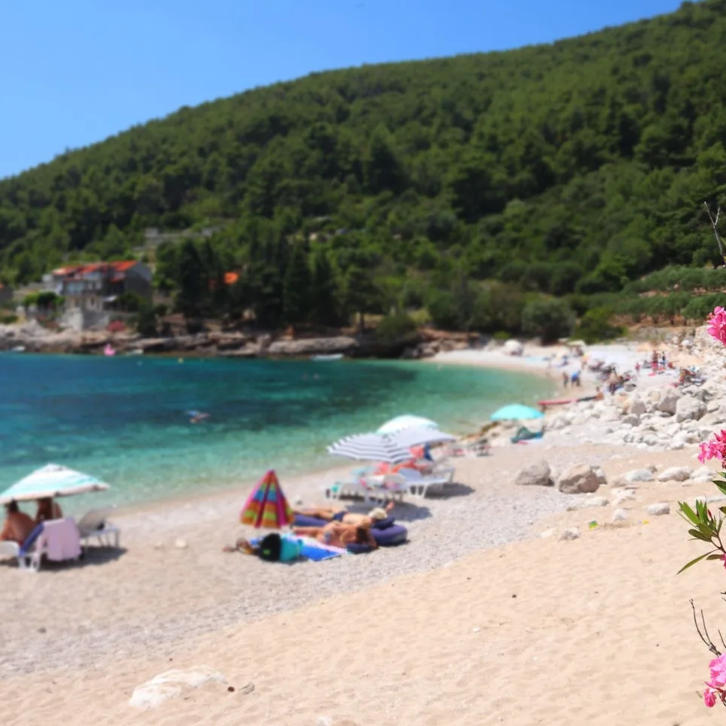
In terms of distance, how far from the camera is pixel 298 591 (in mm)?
8879

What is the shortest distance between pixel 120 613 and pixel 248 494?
706cm

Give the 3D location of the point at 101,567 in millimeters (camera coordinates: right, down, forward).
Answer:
(-3829, 2989, 10526)

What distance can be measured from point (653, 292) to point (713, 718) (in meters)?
12.2

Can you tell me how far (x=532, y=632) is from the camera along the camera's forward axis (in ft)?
19.2

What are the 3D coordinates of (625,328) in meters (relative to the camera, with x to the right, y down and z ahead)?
(8.41, -1.12, 22.29)

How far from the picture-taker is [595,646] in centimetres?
534

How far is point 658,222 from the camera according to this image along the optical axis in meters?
14.0

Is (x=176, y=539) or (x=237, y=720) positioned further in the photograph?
(x=176, y=539)

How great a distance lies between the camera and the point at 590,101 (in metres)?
70.6

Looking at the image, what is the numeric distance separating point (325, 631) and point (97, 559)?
5467 millimetres

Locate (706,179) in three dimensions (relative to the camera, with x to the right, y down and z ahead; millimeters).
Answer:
(4868, -2602, 9776)

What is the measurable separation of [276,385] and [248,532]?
2840cm

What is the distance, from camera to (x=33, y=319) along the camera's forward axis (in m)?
77.5

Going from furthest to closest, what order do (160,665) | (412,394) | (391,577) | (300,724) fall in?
(412,394)
(391,577)
(160,665)
(300,724)

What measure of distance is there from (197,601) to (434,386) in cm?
2853

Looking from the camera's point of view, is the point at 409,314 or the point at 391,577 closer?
the point at 391,577

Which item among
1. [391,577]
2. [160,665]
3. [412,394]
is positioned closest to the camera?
[160,665]

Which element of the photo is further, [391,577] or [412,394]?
[412,394]

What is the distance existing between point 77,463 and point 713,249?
16650mm

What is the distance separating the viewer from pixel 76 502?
49.7ft

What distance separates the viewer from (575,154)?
220 feet

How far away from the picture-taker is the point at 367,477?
13.2m
